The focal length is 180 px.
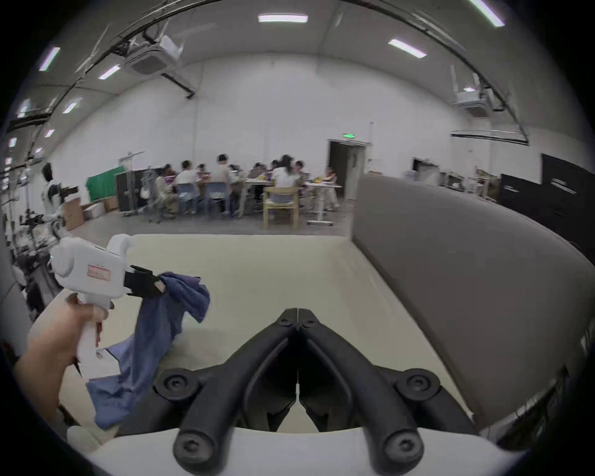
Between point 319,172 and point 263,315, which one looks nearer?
point 263,315

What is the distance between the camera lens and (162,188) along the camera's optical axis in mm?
2965

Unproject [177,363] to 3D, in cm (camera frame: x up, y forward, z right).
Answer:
(-37.5, 35.9, -36.0)

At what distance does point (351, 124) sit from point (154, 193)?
6223mm

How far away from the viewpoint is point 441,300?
17.30 inches

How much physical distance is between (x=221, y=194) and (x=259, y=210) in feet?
4.068

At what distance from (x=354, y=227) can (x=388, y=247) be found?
468 mm

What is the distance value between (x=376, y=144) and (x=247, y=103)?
15.673ft

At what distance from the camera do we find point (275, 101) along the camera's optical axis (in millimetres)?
4657

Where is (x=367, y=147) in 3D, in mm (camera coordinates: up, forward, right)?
(3291, 5523, 2520)

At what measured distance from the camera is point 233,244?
1150mm

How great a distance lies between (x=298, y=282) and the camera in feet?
2.660

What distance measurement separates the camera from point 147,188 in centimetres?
266.5

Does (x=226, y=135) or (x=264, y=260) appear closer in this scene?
(x=264, y=260)

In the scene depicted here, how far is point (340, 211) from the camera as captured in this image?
4.589 meters

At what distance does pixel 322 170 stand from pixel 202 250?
17.964 feet

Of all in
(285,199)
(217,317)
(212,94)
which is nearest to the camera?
(217,317)

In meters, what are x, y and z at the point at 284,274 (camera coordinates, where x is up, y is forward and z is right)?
(-0.180, 0.867, -0.062)

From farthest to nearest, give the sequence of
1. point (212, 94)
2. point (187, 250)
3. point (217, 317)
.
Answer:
point (212, 94) → point (187, 250) → point (217, 317)

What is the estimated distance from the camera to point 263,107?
470.3 cm

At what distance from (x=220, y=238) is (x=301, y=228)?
1.983 metres

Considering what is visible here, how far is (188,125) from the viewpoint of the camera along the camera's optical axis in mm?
4574

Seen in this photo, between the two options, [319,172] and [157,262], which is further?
[319,172]
